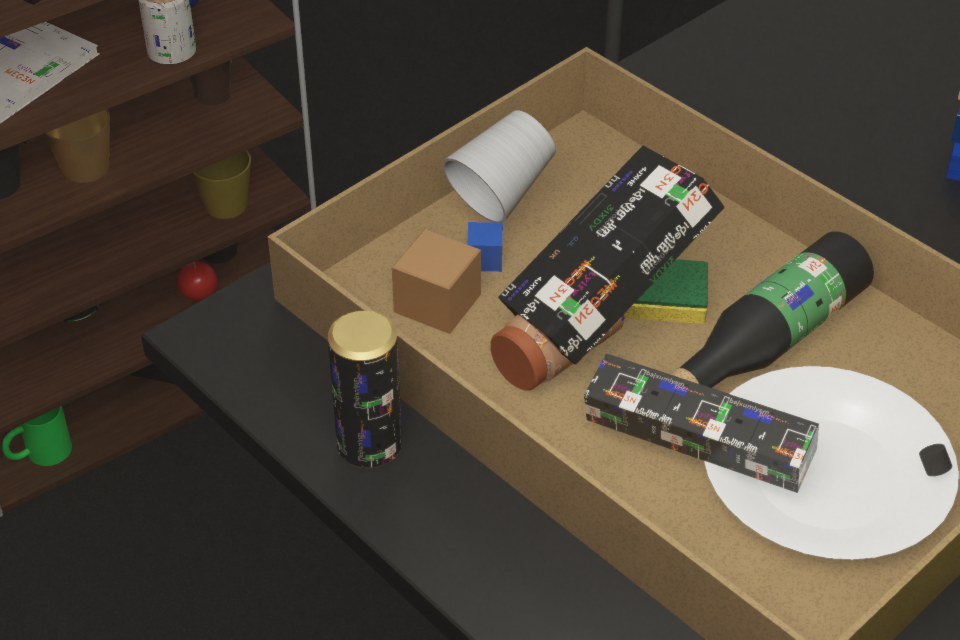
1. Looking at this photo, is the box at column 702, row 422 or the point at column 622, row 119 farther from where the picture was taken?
Looking at the box at column 702, row 422 and the point at column 622, row 119, the one further back is the point at column 622, row 119.
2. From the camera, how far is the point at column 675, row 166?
The point at column 675, row 166 has a depth from the camera of 4.6 ft.
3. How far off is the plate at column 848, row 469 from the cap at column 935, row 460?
As the crow flies, the cap at column 935, row 460 to the plate at column 848, row 469 is 0.2 ft.
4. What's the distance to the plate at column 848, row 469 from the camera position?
The range from the camera to the plate at column 848, row 469 is 4.4 ft.
